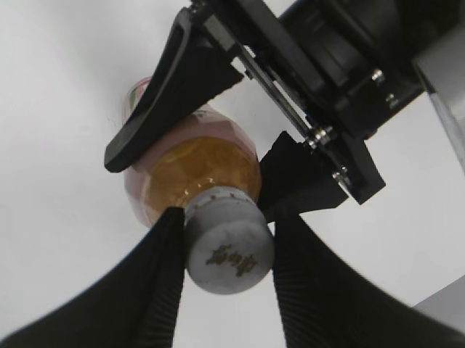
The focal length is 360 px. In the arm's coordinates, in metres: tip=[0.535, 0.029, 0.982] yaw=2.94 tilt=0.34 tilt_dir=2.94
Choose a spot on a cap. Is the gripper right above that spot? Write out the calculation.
Cap: at (229, 250)
Spot straight below the gripper: (230, 235)
Error right in the picture ≈ -0.003 m
Error up in the picture ≈ 0.001 m
Picture right, in the arm's axes = (cos(yaw), sin(yaw)) = (cos(2.94), sin(2.94)) = (-0.980, 0.200)
Picture up, in the arm's axes = (-sin(yaw), cos(yaw)) = (-0.200, -0.980)
Move = error right × picture right + error up × picture up = -0.003 × (-0.980, 0.200) + 0.001 × (-0.200, -0.980) = (0.003, -0.002) m
Goal = tip + move = (0.535, 0.029) + (0.003, -0.002) = (0.538, 0.027) m
Length of the move = √(0.003² + (-0.002)²) = 0.004 m
Lined up (within 0.02 m)? 0.004 < 0.02, so yes
